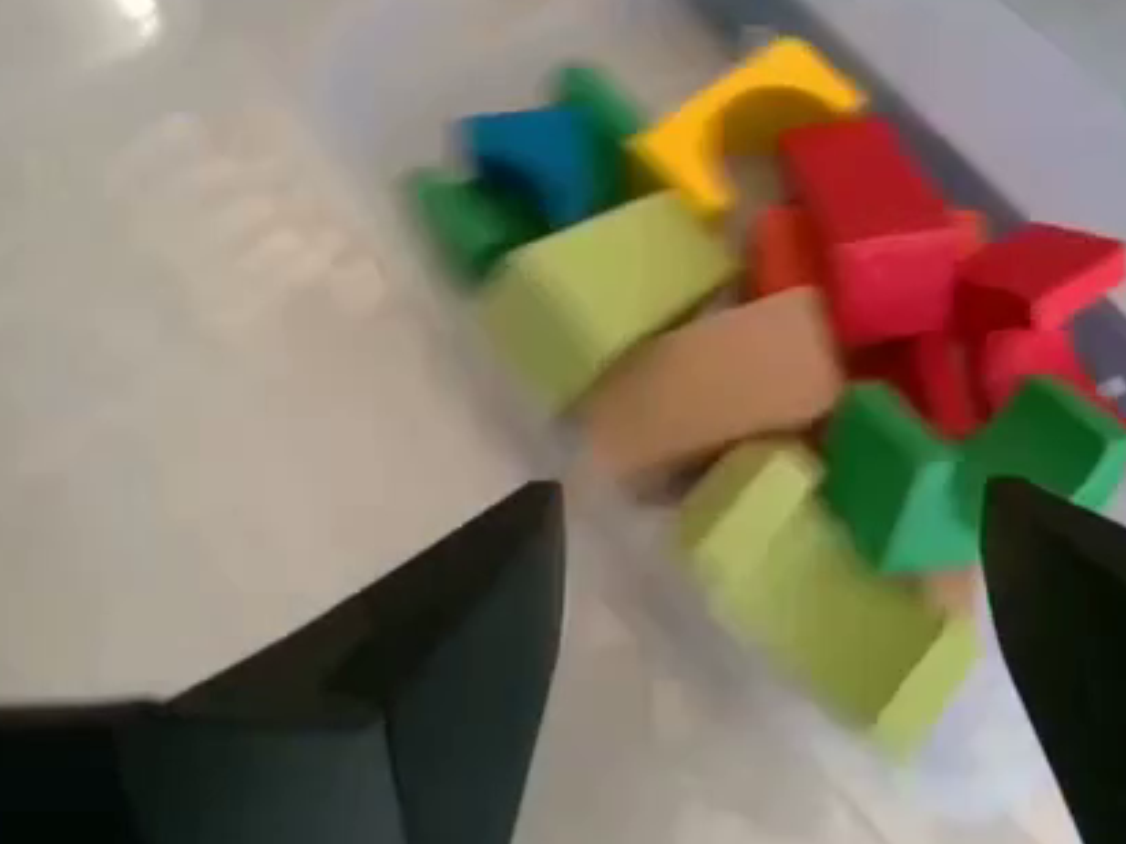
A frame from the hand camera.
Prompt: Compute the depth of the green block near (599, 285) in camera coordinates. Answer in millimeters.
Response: About 192 millimeters

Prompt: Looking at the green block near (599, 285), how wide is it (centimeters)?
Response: About 2.9 centimeters

